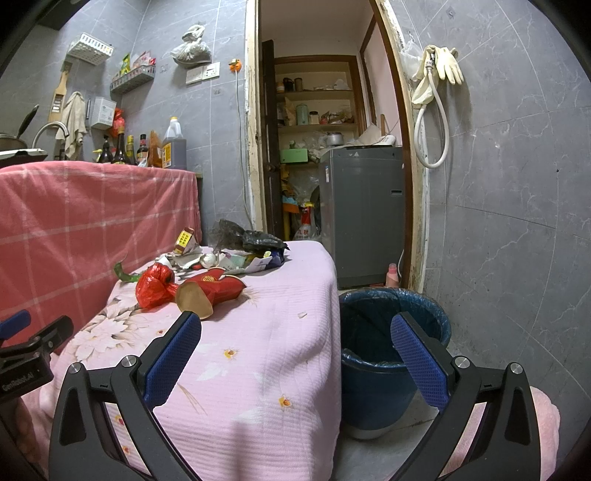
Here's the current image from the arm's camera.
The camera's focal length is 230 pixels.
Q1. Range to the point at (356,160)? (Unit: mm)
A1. 1171mm

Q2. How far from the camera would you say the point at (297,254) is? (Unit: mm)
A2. 503mm

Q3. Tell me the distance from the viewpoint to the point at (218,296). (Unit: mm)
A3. 265mm

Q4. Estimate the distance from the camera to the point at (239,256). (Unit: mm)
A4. 399mm

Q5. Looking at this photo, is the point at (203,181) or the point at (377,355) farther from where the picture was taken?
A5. the point at (203,181)

